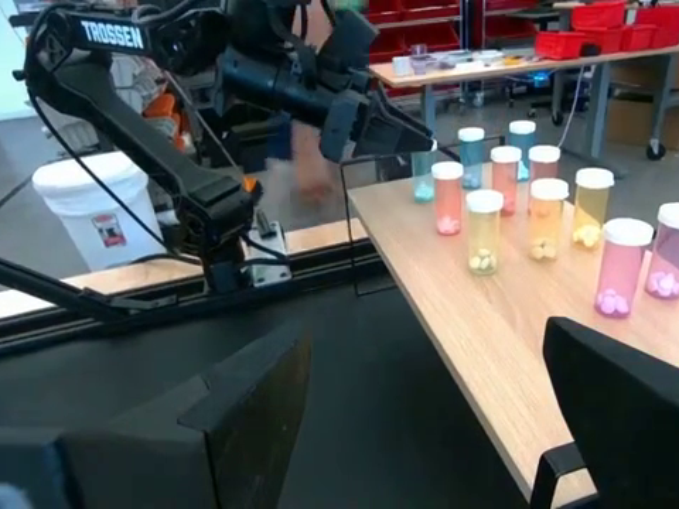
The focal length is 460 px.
What's the camera's distance to the spot at (x=357, y=301)? Tell me briefly.

Looks like 0.581m.

how far the spot at (x=460, y=270) from the spot at (x=412, y=344)
Tell me briefly.

Approximately 0.171m.

Need depth of the spot at (x=460, y=270) from the camera. Tell me briefly.

About 0.352m from the camera.

Say whether the spot at (x=354, y=197) sits closer to the lens than the spot at (x=241, y=392) does.

Nope.

